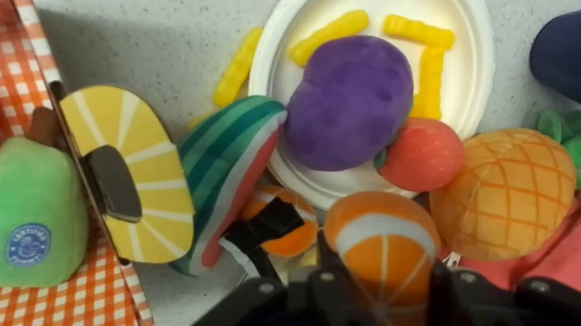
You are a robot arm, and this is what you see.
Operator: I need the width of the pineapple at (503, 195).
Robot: Approximately 7.2 cm.
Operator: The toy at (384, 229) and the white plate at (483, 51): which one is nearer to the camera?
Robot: The toy.
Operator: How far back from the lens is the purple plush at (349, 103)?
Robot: Approximately 23.1 cm.
